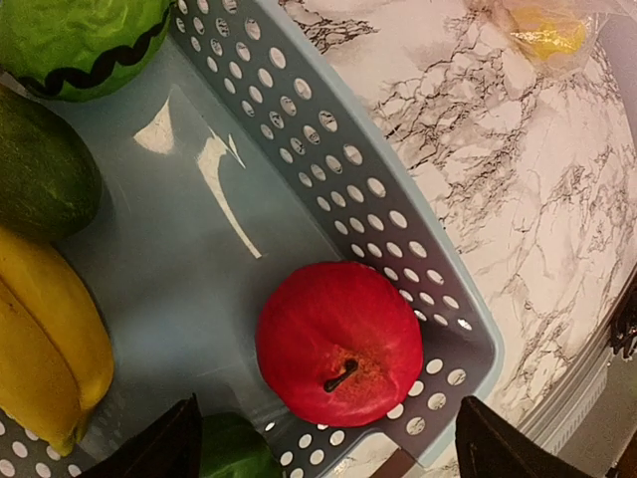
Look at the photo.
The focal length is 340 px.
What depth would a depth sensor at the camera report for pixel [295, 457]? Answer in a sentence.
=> The image puts pixel [295, 457] at a depth of 15.3 centimetres.
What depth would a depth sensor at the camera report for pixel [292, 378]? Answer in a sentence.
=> The image puts pixel [292, 378] at a depth of 12.1 centimetres.
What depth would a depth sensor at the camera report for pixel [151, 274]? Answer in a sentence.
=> The image puts pixel [151, 274] at a depth of 15.1 centimetres.
